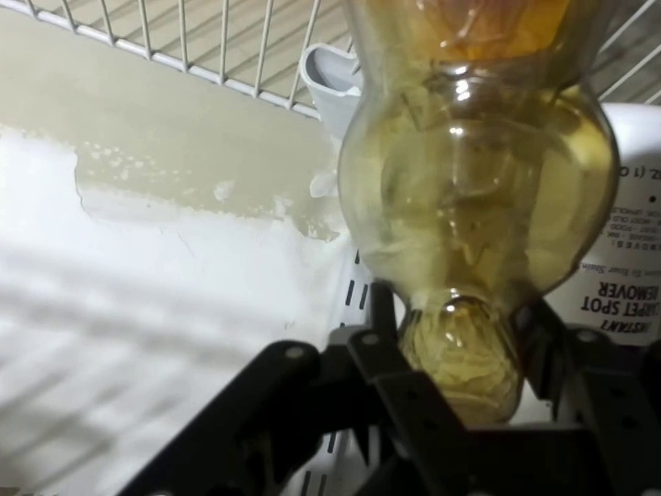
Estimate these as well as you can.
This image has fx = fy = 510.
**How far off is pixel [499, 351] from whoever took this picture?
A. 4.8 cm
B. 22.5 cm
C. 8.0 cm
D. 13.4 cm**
D

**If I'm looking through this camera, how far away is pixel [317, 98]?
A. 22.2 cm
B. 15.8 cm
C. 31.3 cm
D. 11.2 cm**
C

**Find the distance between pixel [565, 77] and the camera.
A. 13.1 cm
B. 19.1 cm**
A

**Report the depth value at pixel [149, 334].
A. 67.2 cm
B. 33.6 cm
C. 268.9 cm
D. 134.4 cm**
B

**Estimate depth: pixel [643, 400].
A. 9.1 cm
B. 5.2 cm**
A

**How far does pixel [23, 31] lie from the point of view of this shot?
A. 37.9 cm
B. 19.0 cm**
A

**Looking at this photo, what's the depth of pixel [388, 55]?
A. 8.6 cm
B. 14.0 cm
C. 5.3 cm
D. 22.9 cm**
B

